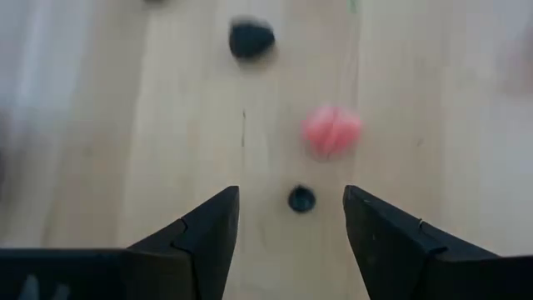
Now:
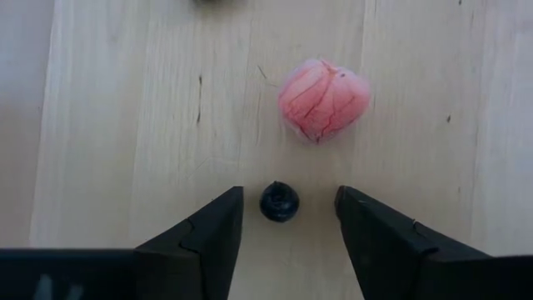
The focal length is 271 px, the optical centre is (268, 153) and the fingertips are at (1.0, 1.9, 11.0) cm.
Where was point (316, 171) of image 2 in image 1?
[327, 178]
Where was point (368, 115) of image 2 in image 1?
[363, 139]
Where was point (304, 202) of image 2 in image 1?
[320, 199]
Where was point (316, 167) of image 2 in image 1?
[327, 174]
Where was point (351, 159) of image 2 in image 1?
[352, 169]
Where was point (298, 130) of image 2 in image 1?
[315, 149]
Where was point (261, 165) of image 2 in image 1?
[288, 173]
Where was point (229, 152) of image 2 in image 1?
[266, 165]
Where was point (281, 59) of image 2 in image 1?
[300, 100]
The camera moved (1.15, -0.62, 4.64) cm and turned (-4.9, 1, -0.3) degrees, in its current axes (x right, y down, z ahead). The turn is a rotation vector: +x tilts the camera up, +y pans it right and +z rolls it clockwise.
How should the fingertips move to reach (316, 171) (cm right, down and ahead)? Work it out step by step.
Match in image 1: (327, 178)
Lens distortion: small
Corrected for the turn = (327, 178) rotated by (4.9, -1, 0.3) degrees = (322, 155)
Shift in y = 155 - 171 = -16 px
Pixels from centre = 155 - 153 = 2 px
Depth = (focal length * move down - pixels from centre * move ahead) / shift = (271 * (-0.62) - 2 * 4.64) / (-16) = (-168.02 - 9.28) / (-16) = -177.3 / (-16) = 11.1 cm
Right of the camera = (x - centre x) * depth / focal length = (316 - 268) * 11.1 / 271 = 2.0 cm
Down from the camera = (y - centre y) * depth / focal length = (171 - 153) * 11.1 / 271 = 0.7 cm
From the fingertips = (right, down, depth) - fingertips = (2.0, 0.7, 11.1) - (1.0, 1.9, 11.0) = (1.0, -1.2, 0.1) cm
Between the fingers? maybe
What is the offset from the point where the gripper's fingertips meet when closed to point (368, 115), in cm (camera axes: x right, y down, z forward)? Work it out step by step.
Match in image 1: (363, 139)
Lens distortion: small
Corrected for the turn = (363, 139) rotated by (4.9, -1, 0.3) degrees = (359, 116)
Shift in x = 359 - 368 = -9 px, too small to triangulate
Depth: about 10.7 cm
Right of the camera = (x - centre x) * depth / focal length = (368 - 268) * 10.7 / 271 = 3.9 cm
Down from the camera = (y - centre y) * depth / focal length = (115 - 153) * 10.7 / 271 = -1.5 cm
From the fingertips = (right, down, depth) - fingertips = (3.9, -1.5, 10.7) - (1.0, 1.9, 11.0) = (2.9, -3.4, -0.3) cm
Between the fingers? no
